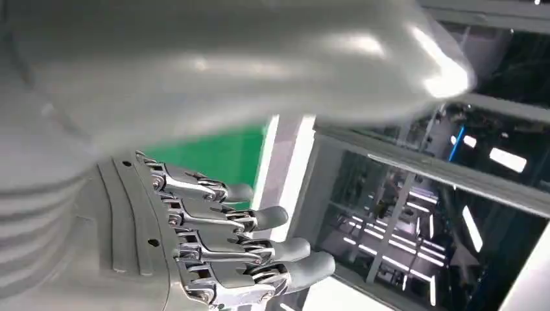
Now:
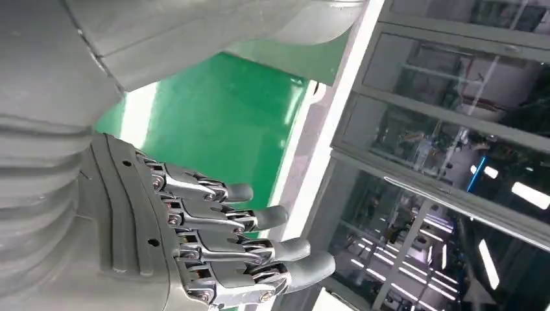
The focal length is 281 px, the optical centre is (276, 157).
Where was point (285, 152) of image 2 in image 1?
[264, 140]
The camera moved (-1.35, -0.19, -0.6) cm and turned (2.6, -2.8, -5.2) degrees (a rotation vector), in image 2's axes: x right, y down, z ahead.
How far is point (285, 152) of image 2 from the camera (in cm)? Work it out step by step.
Match in image 1: (264, 140)
Lens distortion: small
Corrected for the turn = (264, 140) rotated by (-2.6, 2.8, 5.2) degrees = (279, 152)
Disparity in x = 279 − 285 = -6 px, too small to triangulate
Depth by eye ≈ 85.8 cm
